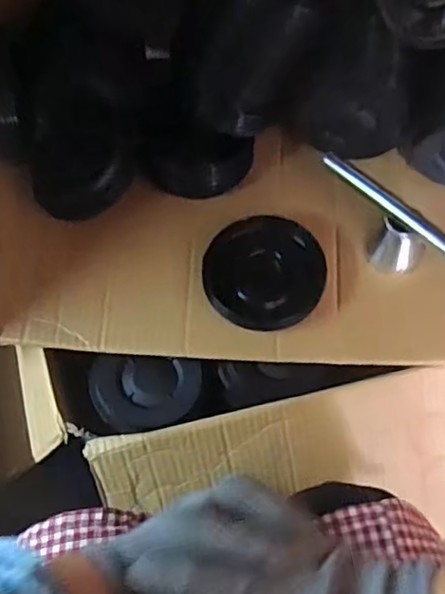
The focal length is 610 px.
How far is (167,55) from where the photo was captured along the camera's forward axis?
656mm

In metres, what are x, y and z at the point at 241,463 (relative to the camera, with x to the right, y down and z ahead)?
(0.019, 0.170, 0.592)

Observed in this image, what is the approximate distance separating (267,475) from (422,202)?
0.35m

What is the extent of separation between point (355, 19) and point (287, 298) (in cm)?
27.2

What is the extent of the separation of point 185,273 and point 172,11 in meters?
0.25

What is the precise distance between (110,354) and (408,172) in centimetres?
38.9

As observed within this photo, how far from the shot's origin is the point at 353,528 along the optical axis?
1.370 feet

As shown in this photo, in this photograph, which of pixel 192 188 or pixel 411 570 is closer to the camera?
pixel 411 570

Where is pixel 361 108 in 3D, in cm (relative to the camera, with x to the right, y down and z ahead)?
(14.0, -18.3, 65.7)

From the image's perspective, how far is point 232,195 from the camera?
0.70 m

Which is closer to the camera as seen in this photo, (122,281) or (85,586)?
(85,586)

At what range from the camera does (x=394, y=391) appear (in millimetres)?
606

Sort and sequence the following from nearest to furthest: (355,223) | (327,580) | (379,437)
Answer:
(327,580), (379,437), (355,223)

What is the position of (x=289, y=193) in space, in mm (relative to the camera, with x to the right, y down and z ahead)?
(75, -108, 701)

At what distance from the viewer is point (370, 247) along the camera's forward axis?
0.66 metres

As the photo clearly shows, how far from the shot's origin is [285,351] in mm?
610

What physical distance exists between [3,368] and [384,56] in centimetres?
50.0

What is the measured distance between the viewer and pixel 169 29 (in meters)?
0.65

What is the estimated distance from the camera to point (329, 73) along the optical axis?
65.7 centimetres

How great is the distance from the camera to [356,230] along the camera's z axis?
0.67 metres

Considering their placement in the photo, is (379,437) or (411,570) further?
(379,437)

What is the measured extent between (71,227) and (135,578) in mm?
443

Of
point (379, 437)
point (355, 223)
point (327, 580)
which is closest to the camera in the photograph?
point (327, 580)
